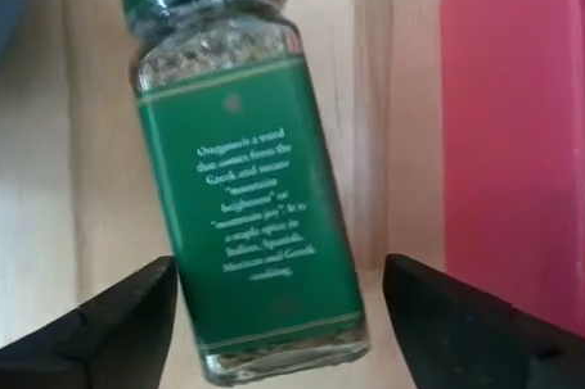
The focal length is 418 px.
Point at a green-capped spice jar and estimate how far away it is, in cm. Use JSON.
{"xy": [248, 183], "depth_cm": 8.7}
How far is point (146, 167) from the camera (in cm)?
13.5
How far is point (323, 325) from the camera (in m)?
0.088
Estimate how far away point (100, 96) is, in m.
0.135
